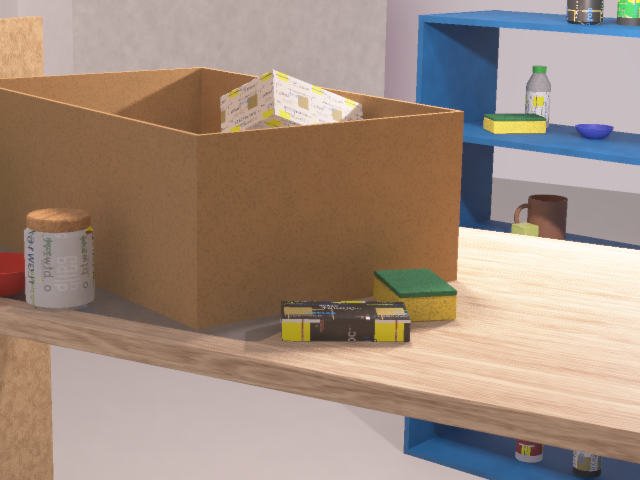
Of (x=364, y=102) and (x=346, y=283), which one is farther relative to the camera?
(x=364, y=102)

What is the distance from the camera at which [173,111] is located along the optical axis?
2.201 metres

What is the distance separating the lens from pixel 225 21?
617.6cm

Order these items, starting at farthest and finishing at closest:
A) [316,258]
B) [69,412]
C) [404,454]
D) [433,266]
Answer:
[69,412], [404,454], [433,266], [316,258]

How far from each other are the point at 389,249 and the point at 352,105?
0.797 feet

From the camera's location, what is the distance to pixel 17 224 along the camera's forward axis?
190.9 centimetres

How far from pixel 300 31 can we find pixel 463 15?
3.741 metres

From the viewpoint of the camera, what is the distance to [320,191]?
1647mm

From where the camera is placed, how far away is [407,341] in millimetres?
1543

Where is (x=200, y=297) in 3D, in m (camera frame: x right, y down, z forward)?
(-0.134, 0.064, 1.569)

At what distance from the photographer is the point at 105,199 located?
5.594ft

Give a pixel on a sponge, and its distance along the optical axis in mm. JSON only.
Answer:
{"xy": [417, 293], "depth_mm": 1612}

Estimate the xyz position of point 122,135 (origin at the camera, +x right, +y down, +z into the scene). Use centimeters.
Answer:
(-23.3, -12.3, 165.3)

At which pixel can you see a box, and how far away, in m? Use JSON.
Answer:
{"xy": [344, 321], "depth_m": 1.535}

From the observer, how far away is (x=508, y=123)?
2.880 metres

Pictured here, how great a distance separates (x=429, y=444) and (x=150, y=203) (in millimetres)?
1629

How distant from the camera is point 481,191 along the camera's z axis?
3.145 meters

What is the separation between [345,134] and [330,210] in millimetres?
92

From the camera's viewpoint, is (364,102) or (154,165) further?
(364,102)
